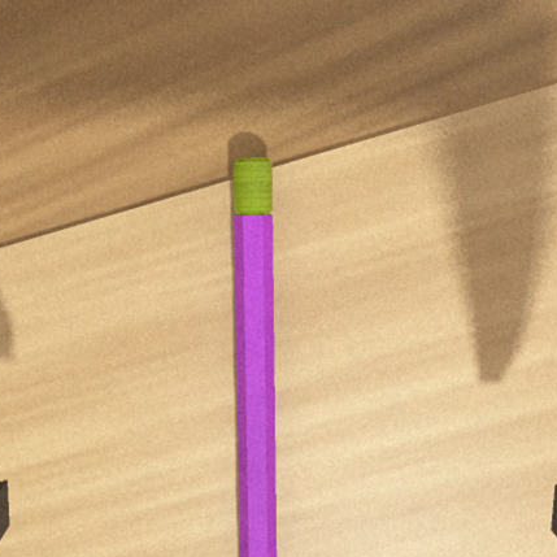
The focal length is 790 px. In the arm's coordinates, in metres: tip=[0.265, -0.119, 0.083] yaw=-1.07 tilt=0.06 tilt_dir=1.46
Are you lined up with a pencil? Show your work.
Pencil: at (256, 387)
Where the gripper would land: (279, 442)
Gap right in the picture ≈ -0.006 m
Gap up in the picture ≈ 0.016 m
Picture right, in the arm's axes = (cos(yaw), sin(yaw)) = (cos(-1.07), sin(-1.07)) = (0.480, -0.877)
Picture up, in the arm's axes = (-sin(yaw), cos(yaw)) = (0.877, 0.480)
Move = gap right * picture right + gap up * picture up = -0.006 * (0.480, -0.877) + 0.016 * (0.877, 0.480) = (0.011, 0.013) m
Target = tip + move = (0.265, -0.119) + (0.011, 0.013) = (0.276, -0.106) m
Length of the move = sqrt(0.011^2 + 0.013^2) = 0.017 m
Lined up (within 0.02 m)? 0.017 < 0.02, so yes
